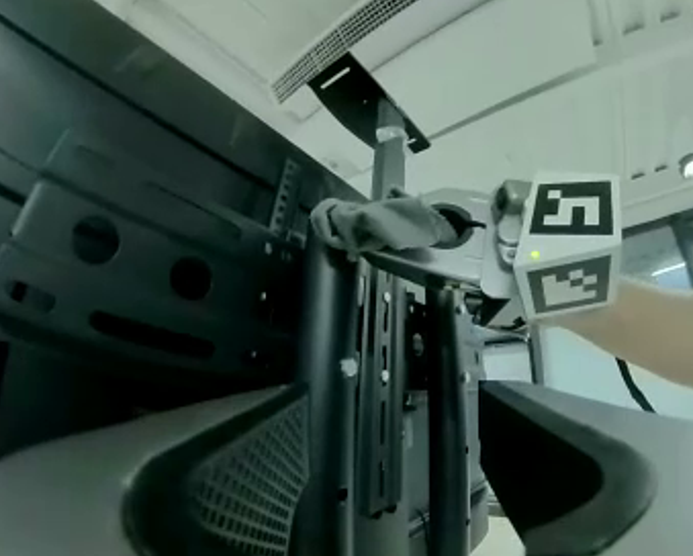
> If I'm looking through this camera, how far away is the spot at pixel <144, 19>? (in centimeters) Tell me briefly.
121.5 cm.
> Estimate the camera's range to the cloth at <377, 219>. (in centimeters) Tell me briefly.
Roughly 21.1 cm.
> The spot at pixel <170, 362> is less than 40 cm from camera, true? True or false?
True
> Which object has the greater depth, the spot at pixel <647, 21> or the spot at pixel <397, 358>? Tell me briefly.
Probably the spot at pixel <647, 21>.
